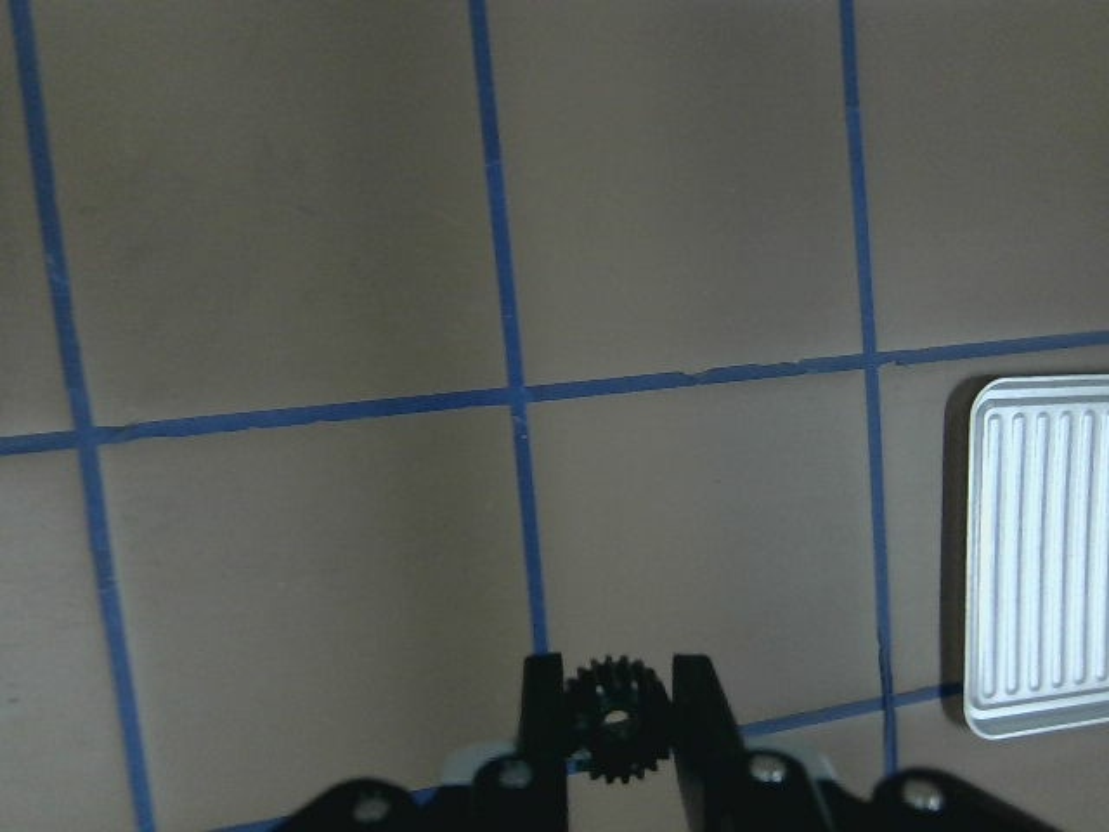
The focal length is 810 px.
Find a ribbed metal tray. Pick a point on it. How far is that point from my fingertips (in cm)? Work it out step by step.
Where the fingertips would meet: pixel (617, 708), depth ≈ 16.0 cm
Ribbed metal tray: pixel (1037, 507), depth ≈ 56.6 cm
Forward = object depth − fingertip depth = 56.6 − 16.0 = 40.6 cm
Right of the fingertips ≈ 32.6 cm
Down from the fingertips ≈ 0.5 cm
Total distance = √(forward² + right² + down²) = √(40.6² + 32.6² + 0.5²) = 52.1 cm
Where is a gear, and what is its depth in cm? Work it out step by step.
Location: (617, 697)
Edge pixels: (609, 657), (633, 776)
Size in pixels = √((633 − 609)² + (776 − 657)²) = 121 px
Actual size ≈ 2.2 cm
Depth = focal length × actual size / size in pixels = 810 × 2.2 / 121 = 14.7 cm
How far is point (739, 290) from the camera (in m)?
0.509
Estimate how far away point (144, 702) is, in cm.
46.0
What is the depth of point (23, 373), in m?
0.428
